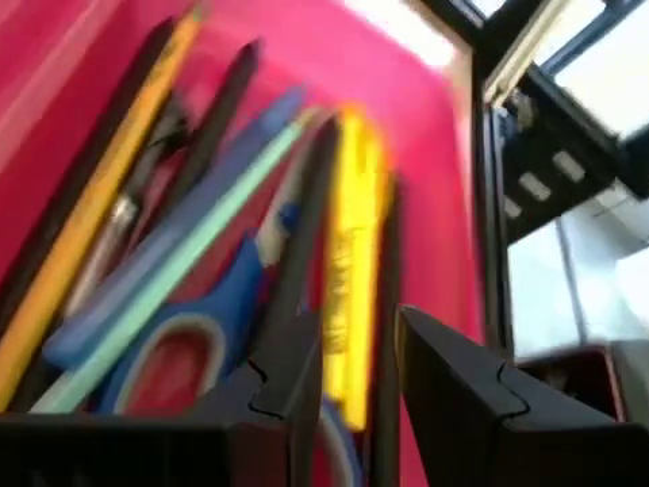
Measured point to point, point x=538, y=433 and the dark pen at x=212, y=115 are 160 millimetres apart.
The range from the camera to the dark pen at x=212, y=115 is 173 millimetres.
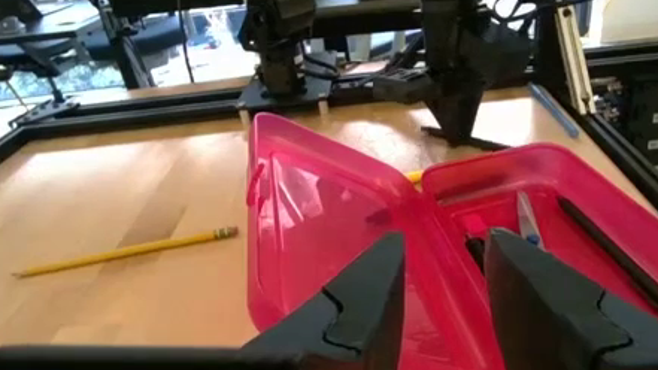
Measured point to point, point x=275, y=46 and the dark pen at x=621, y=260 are 479 millimetres apart.
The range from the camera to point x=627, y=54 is 620 millimetres.
